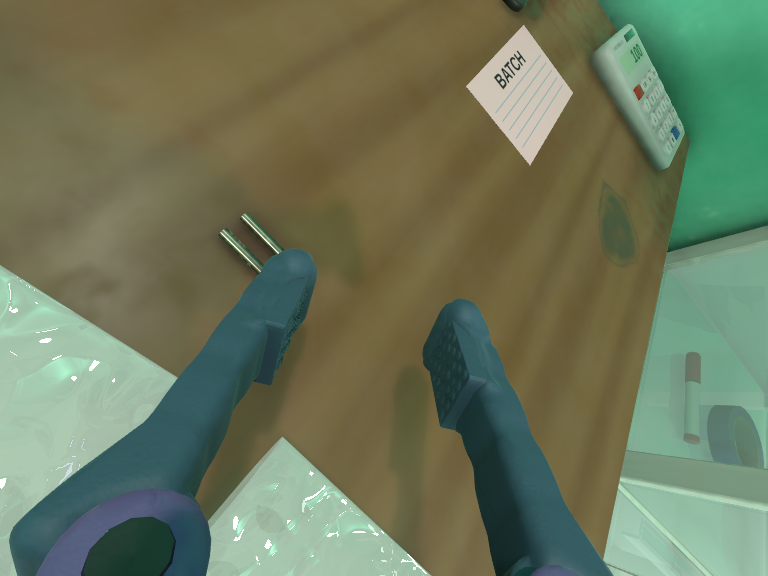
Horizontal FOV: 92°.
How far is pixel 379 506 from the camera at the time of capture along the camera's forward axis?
0.166 m

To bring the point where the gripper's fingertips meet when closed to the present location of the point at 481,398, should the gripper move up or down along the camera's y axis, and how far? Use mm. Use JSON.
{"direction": "down", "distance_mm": 22}

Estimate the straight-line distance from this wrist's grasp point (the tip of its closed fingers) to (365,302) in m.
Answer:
0.051

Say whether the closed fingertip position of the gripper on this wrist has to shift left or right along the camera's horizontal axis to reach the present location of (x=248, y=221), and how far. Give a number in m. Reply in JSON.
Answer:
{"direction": "left", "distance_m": 0.055}

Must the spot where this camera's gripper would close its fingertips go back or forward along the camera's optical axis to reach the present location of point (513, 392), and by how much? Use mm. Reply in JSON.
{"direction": "back", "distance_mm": 31}

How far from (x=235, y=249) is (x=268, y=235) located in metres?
0.015

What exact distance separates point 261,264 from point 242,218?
2.2 cm

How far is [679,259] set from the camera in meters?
0.580

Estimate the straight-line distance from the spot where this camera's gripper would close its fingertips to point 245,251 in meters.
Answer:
0.063

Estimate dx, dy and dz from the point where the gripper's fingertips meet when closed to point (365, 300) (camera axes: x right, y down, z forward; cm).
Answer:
(-0.5, -0.2, 5.1)

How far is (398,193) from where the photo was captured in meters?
0.213

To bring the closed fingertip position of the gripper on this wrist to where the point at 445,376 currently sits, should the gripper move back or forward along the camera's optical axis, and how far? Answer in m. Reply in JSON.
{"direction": "back", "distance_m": 0.019}

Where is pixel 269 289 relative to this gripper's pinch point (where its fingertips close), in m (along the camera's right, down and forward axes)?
(-0.029, -0.008, -0.029)

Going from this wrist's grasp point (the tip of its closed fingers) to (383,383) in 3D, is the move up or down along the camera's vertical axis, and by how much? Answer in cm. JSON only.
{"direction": "down", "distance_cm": 3.8}

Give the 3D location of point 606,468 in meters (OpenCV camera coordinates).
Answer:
(0.150, 0.122, 0.250)

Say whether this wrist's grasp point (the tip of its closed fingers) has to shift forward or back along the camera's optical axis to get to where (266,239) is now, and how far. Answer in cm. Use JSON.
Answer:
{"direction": "forward", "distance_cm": 2.8}

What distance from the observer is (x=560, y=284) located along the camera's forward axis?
0.271m

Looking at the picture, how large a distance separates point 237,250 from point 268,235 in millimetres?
15

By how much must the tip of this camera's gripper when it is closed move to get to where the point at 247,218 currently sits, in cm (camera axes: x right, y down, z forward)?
(-5.5, -3.9, 2.5)

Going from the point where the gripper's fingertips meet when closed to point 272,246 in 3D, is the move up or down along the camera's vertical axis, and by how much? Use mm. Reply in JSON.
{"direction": "up", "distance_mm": 27}
